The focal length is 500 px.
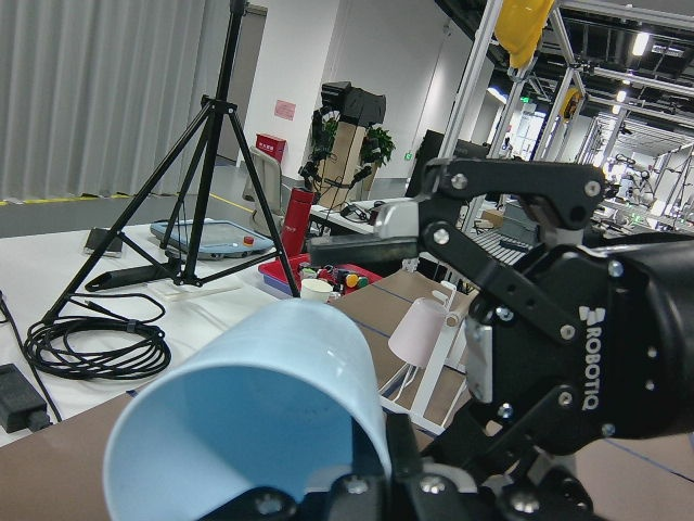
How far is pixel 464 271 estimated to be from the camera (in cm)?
17.7

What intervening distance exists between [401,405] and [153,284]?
62.6cm

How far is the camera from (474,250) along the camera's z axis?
177 mm

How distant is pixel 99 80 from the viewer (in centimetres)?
363.0

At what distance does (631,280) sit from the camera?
180 millimetres

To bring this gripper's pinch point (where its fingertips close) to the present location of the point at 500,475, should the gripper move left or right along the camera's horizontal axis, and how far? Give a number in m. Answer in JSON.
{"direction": "right", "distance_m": 0.048}

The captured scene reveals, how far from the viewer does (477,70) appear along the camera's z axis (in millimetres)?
1272

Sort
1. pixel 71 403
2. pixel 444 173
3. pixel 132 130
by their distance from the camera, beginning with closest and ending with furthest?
pixel 444 173, pixel 71 403, pixel 132 130

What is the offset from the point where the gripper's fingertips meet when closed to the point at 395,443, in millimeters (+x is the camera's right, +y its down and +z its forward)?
(0, -9, -24)

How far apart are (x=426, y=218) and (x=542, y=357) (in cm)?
6.9

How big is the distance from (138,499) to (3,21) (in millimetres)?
3757

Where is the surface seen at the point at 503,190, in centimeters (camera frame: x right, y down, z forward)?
(5.5, -2.6, 17.8)

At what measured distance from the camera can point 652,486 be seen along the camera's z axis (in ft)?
2.44

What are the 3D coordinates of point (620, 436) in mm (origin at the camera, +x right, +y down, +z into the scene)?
(102, 66, 189)

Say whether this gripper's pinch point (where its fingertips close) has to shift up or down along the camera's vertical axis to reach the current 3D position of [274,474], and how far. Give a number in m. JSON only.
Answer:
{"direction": "down", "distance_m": 0.020}

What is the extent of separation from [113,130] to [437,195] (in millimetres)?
4268

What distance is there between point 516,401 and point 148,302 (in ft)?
3.14

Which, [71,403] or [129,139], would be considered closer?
[71,403]

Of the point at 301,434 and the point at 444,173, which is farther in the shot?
the point at 301,434

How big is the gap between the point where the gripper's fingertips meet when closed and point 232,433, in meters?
0.06

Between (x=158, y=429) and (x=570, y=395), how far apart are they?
0.15 meters

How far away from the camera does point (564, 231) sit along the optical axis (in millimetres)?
189

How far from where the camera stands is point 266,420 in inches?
7.94

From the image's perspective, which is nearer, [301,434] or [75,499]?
[301,434]

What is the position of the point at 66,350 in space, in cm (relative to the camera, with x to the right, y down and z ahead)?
(-44.8, 13.8, 79.5)

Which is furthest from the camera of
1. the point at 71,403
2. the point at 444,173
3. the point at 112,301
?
the point at 112,301

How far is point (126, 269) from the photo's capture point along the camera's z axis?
3.509 feet
